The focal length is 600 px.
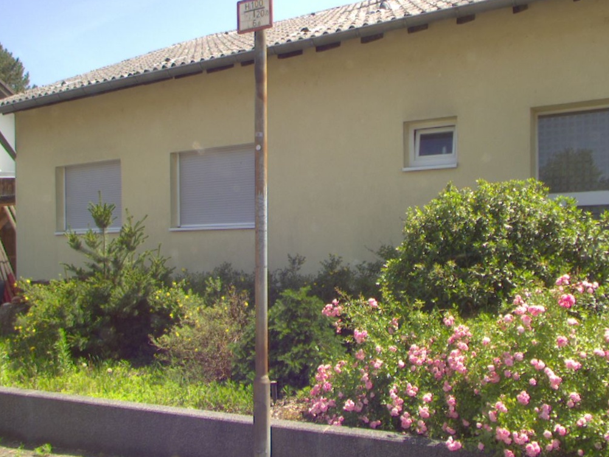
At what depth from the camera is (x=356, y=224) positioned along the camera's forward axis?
8131 mm

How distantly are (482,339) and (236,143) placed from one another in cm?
596

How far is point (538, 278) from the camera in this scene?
14.2 ft

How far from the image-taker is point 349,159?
8.16 m

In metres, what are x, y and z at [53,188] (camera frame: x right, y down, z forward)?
(-4.74, -0.73, 10.99)

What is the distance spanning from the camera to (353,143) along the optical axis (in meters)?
8.16

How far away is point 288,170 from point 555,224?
15.0ft

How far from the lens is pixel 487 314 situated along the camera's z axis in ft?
14.0

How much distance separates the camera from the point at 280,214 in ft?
28.5

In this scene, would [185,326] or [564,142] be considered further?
[564,142]

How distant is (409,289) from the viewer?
487 cm

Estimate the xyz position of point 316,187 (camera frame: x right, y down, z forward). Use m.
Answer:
(0.15, -0.55, 8.41)

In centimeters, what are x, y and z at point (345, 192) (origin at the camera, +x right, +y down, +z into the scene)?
(55, -47, 819)

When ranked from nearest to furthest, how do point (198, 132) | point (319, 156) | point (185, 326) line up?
point (185, 326), point (319, 156), point (198, 132)

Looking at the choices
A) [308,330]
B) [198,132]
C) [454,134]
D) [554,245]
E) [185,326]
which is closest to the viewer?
[554,245]

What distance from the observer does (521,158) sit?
283 inches

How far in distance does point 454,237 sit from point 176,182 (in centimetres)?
596

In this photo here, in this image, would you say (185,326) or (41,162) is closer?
(185,326)

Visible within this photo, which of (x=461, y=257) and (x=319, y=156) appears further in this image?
(x=319, y=156)

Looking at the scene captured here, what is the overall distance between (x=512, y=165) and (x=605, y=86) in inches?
48.0

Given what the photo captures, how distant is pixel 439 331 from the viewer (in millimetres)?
4174

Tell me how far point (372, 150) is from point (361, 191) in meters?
0.54

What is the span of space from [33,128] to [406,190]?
24.8ft
